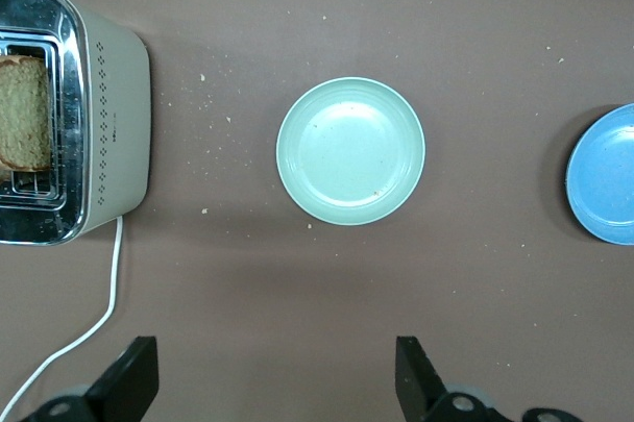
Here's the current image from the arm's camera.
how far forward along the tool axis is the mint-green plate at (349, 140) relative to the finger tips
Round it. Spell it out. Forty centimetres
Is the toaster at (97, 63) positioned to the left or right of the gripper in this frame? Left
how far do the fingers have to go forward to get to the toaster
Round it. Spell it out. Twenty-five centimetres
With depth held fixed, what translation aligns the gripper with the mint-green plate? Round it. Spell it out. Seven centimetres to the right, ten centimetres up
